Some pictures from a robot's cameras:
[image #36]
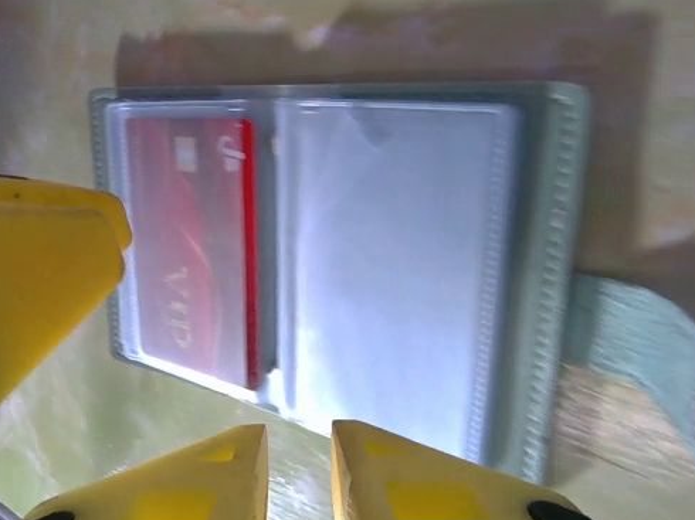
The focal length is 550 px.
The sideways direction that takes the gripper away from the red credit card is right.
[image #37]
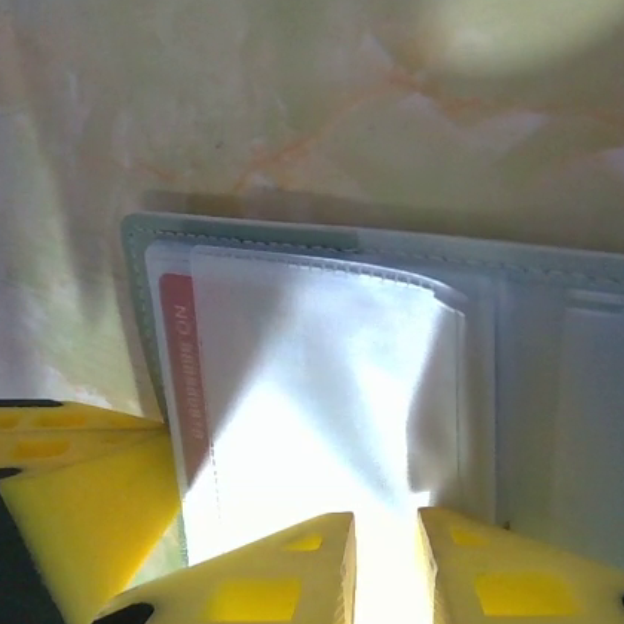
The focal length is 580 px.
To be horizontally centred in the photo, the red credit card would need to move right.
